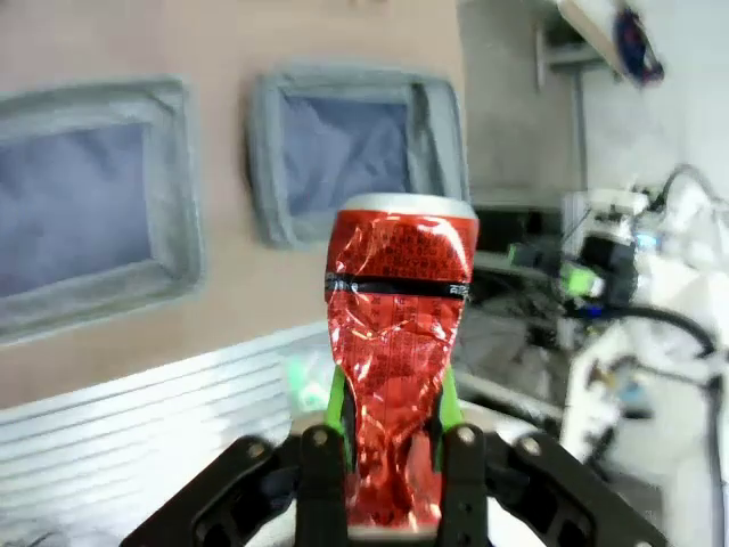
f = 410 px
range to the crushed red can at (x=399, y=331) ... 0.123m
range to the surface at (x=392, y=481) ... 0.125m
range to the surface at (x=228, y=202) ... 0.459m
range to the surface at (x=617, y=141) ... 2.704m
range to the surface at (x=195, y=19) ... 0.388m
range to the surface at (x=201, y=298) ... 0.454m
